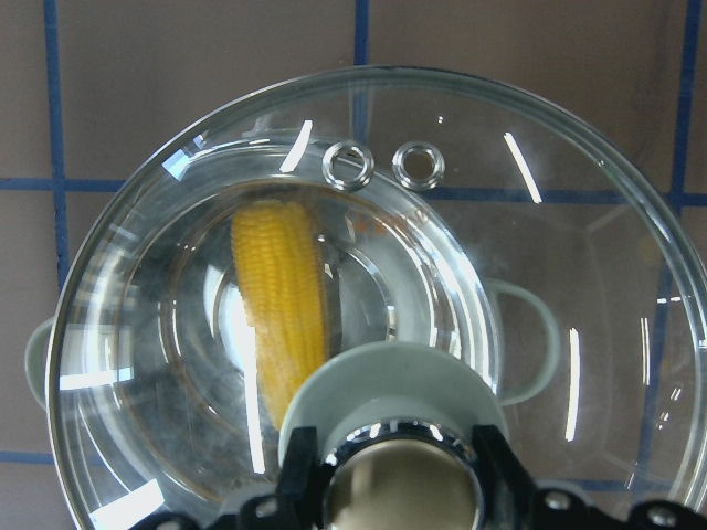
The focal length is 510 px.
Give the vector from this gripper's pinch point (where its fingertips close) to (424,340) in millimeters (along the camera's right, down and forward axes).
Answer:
(27, -13, 143)

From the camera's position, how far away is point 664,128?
388 millimetres

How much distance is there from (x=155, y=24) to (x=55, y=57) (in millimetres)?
85

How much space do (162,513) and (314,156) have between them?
0.443 ft

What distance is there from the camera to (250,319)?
0.26 m

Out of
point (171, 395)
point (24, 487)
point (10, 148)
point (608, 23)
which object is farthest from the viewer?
point (24, 487)

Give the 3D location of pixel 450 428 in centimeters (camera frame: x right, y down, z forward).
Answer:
(2.4, 4.5, 13.7)

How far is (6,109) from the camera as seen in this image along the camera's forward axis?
40.6cm

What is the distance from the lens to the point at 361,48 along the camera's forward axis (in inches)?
15.29

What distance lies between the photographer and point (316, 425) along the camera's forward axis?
149 millimetres

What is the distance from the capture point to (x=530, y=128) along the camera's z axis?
19.3cm

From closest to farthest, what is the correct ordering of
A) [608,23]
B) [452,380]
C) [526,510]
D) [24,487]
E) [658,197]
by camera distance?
[526,510] → [452,380] → [658,197] → [608,23] → [24,487]

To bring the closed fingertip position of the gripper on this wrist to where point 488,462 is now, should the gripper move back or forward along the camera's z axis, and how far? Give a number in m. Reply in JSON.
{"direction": "back", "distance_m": 0.024}

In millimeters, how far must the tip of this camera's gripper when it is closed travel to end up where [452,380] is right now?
30

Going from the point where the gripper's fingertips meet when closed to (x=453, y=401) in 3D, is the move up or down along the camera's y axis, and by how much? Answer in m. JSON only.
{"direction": "up", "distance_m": 0.019}

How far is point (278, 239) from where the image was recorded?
0.25 m

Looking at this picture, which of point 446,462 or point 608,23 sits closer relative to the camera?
point 446,462

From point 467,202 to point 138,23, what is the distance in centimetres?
28.7

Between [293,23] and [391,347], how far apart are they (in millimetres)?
318

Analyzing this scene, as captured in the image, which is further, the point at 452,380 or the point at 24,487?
the point at 24,487

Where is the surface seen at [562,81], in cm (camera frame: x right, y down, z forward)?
(15.3, -13.7, 38.6)

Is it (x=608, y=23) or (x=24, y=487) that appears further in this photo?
(x=24, y=487)

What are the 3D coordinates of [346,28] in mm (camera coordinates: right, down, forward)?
(-11, -177, 387)

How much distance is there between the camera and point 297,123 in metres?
0.19

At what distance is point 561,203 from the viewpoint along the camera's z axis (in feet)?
1.13

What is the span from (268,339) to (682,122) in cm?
34.8

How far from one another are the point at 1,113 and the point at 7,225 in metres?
0.09
